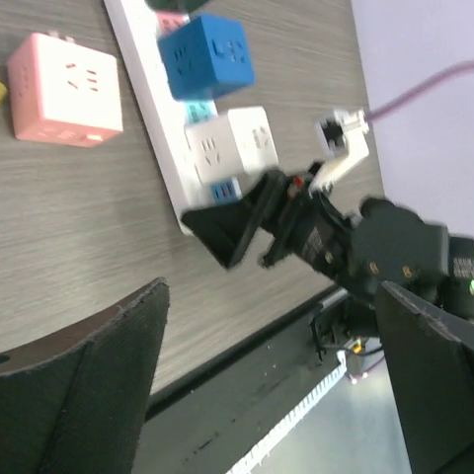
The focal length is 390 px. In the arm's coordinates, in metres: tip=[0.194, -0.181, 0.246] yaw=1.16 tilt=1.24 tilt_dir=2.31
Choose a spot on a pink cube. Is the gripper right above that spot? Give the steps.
Pink cube: at (65, 90)
Where the gripper would land: (43, 294)
Gap right in the picture ≈ -0.020 m (measured in the arm's xy plane; from this camera angle, the point appears right of the landing spot)
Gap up in the picture ≈ 0.139 m
Picture right, in the arm's axes = (cos(yaw), sin(yaw)) = (cos(1.16), sin(1.16)) = (0.399, 0.917)
Picture up, in the arm's axes = (-sin(yaw), cos(yaw)) = (-0.917, 0.399)
Move = gap right · picture right + gap up · picture up = -0.020 · (0.399, 0.917) + 0.139 · (-0.917, 0.399) = (-0.135, 0.037) m
Target = tip + move = (0.194, -0.181) + (-0.135, 0.037) = (0.059, -0.144) m
Distance to move = √((-0.135)² + 0.037²) = 0.140 m
Lined up (within 0.02 m)? 0.140 ≥ 0.02, so no
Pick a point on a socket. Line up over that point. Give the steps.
Socket: at (146, 74)
Where the gripper would land: (43, 294)
Gap right in the picture ≈ 0.056 m
Gap up in the picture ≈ 0.199 m
Picture right, in the arm's axes = (cos(yaw), sin(yaw)) = (cos(1.16), sin(1.16)) = (0.399, 0.917)
Picture up, in the arm's axes = (-sin(yaw), cos(yaw)) = (-0.917, 0.399)
Move = gap right · picture right + gap up · picture up = 0.056 · (0.399, 0.917) + 0.199 · (-0.917, 0.399) = (-0.160, 0.131) m
Target = tip + move = (0.194, -0.181) + (-0.160, 0.131) = (0.034, -0.050) m
Distance to move = √((-0.160)² + 0.131²) = 0.207 m
Lined up before the move (within 0.02 m)? 0.207 ≥ 0.02, so no
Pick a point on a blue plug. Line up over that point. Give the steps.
Blue plug: at (206, 54)
Where the gripper would land: (43, 294)
Gap right in the picture ≈ 0.078 m
Gap up in the picture ≈ 0.204 m
Picture right, in the arm's axes = (cos(yaw), sin(yaw)) = (cos(1.16), sin(1.16)) = (0.399, 0.917)
Picture up, in the arm's axes = (-sin(yaw), cos(yaw)) = (-0.917, 0.399)
Move = gap right · picture right + gap up · picture up = 0.078 · (0.399, 0.917) + 0.204 · (-0.917, 0.399) = (-0.156, 0.153) m
Target = tip + move = (0.194, -0.181) + (-0.156, 0.153) = (0.038, -0.028) m
Distance to move = √((-0.156)² + 0.153²) = 0.219 m
Lined up before the move (within 0.02 m)? 0.219 ≥ 0.02, so no
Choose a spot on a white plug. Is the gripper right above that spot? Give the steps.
White plug: at (233, 142)
Where the gripper would land: (43, 294)
Gap right in the picture ≈ 0.119 m
Gap up in the picture ≈ 0.139 m
Picture right, in the arm's axes = (cos(yaw), sin(yaw)) = (cos(1.16), sin(1.16)) = (0.399, 0.917)
Picture up, in the arm's axes = (-sin(yaw), cos(yaw)) = (-0.917, 0.399)
Move = gap right · picture right + gap up · picture up = 0.119 · (0.399, 0.917) + 0.139 · (-0.917, 0.399) = (-0.080, 0.165) m
Target = tip + move = (0.194, -0.181) + (-0.080, 0.165) = (0.114, -0.016) m
Distance to move = √((-0.080)² + 0.165²) = 0.183 m
Lined up (within 0.02 m)? 0.183 ≥ 0.02, so no
